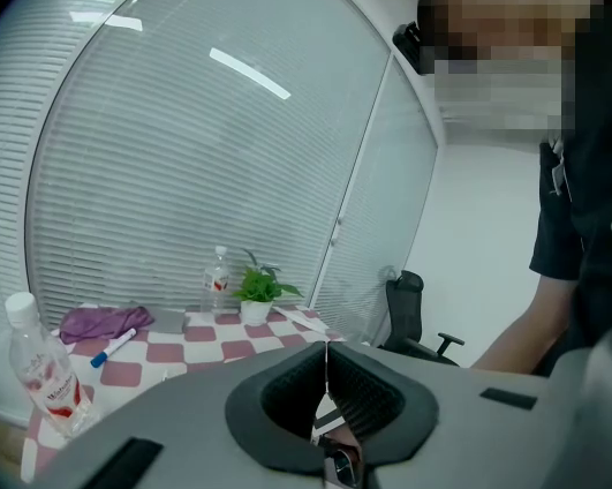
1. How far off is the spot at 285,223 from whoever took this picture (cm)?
68.1 centimetres
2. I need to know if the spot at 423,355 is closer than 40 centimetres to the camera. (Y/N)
N
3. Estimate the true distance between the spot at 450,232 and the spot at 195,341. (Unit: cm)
192.2 centimetres
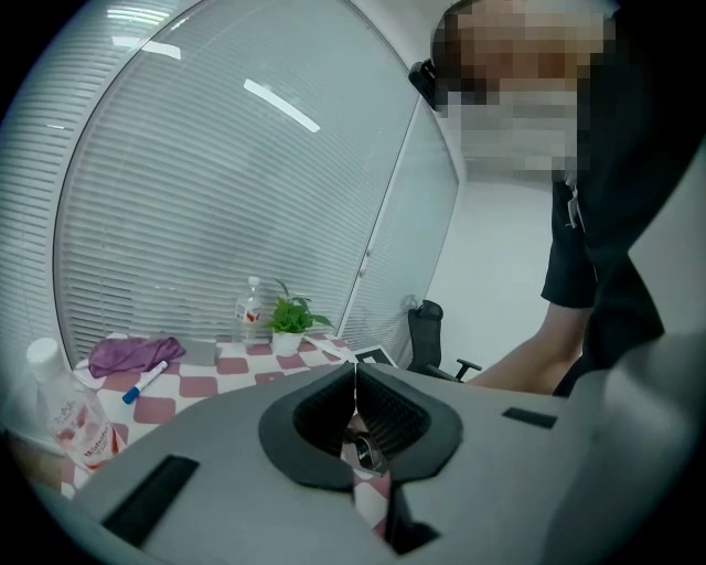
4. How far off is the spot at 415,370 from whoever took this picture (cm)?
122.1 centimetres
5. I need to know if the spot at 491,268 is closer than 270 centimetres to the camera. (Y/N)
Y
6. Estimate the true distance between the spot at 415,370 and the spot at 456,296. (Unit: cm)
83.2 centimetres
